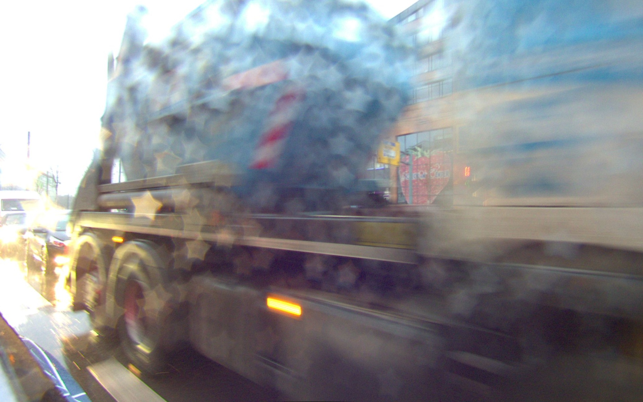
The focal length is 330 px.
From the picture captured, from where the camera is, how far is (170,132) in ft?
10.9

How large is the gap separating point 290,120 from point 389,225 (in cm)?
186

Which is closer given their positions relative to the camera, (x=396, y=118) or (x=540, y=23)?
(x=540, y=23)

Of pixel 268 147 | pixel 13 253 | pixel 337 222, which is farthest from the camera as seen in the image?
pixel 13 253

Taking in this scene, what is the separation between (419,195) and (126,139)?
352 cm

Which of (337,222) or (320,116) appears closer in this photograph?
(320,116)

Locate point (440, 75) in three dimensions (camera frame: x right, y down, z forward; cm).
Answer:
(49, -48, 132)

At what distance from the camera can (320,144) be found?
286 cm

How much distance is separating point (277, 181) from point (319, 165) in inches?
16.9

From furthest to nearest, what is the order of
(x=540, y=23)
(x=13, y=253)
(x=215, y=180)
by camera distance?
1. (x=13, y=253)
2. (x=215, y=180)
3. (x=540, y=23)

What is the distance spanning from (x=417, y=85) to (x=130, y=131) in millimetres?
3819

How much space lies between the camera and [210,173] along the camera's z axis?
8.20ft

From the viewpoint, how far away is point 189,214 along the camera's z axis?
297 centimetres

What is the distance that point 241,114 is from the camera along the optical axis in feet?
8.24

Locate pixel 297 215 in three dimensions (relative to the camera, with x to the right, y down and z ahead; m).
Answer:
(-0.17, 0.13, 2.85)

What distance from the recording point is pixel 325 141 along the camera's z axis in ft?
9.02

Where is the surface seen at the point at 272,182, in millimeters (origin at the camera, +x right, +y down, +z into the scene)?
(-373, -139, 2796)

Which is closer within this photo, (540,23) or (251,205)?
(540,23)

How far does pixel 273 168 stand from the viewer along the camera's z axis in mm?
2683

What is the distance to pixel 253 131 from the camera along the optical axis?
8.12 feet

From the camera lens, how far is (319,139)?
8.98 feet

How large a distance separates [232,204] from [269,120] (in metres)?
0.65

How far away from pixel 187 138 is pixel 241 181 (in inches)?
40.9
